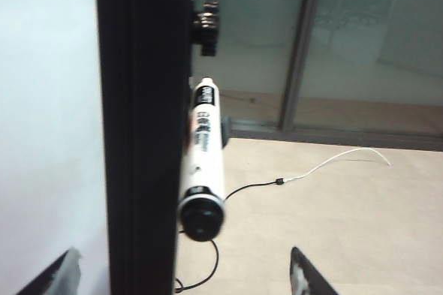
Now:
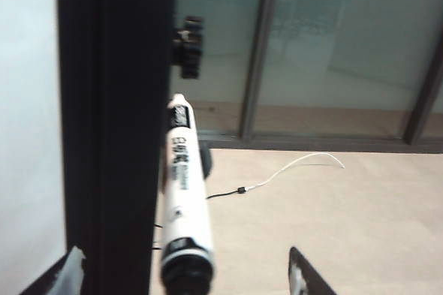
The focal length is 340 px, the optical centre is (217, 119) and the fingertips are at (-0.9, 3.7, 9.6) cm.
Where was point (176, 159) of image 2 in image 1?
[199, 128]
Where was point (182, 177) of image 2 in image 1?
[203, 142]
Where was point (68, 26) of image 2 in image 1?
[106, 11]
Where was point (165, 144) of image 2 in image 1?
[189, 114]
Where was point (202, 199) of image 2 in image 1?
[220, 161]
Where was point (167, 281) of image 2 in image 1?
[185, 218]
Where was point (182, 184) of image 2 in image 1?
[203, 147]
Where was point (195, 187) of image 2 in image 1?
[214, 151]
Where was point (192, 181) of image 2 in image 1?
[212, 146]
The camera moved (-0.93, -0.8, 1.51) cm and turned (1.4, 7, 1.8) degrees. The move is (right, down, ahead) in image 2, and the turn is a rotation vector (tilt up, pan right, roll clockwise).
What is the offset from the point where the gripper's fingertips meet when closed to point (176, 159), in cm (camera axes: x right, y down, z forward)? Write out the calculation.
In image 1: (199, 128)
Lens distortion: small
Without the rotation = (199, 128) rotated by (-1.4, -7, -1.8) degrees = (157, 138)
Shift in y = 138 − 159 = -21 px
Pixels from centre = 138 − 119 = 19 px
Depth = (focal length × move down − pixels from centre × move ahead) / shift = (340 × (-0.8) − 19 × 1.51) / (-21) = (-272 − 28.69) / (-21) = -300.69 / (-21) = 14.3 cm
Right of the camera = (x − centre x) × depth / focal length = (176 − 217) × 14.3 / 340 = -1.7 cm
Down from the camera = (y − centre y) × depth / focal length = (159 − 119) × 14.3 / 340 = 1.7 cm
From the fingertips = (right, down, depth) − fingertips = (-1.7, 1.7, 14.3) − (-0.9, 3.7, 9.6) = (-0.8, -2.0, 4.7) cm
Would closing now pinch that exact spot? no
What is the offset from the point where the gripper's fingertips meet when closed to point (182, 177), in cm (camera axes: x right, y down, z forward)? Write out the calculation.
In image 1: (203, 142)
Lens distortion: small
Without the rotation = (203, 142) rotated by (-1.4, -7, -1.8) degrees = (162, 152)
Shift in y = 152 − 177 = -25 px
Pixels from centre = 152 − 119 = 33 px
Depth = (focal length × move down − pixels from centre × move ahead) / shift = (340 × (-0.8) − 33 × 1.51) / (-25) = (-272 − 49.83) / (-25) = -321.83 / (-25) = 12.9 cm
Right of the camera = (x − centre x) × depth / focal length = (182 − 217) × 12.9 / 340 = -1.3 cm
Down from the camera = (y − centre y) × depth / focal length = (177 − 119) × 12.9 / 340 = 2.2 cm
From the fingertips = (right, down, depth) − fingertips = (-1.3, 2.2, 12.9) − (-0.9, 3.7, 9.6) = (-0.4, -1.5, 3.3) cm
Would closing now pinch that exact spot? no
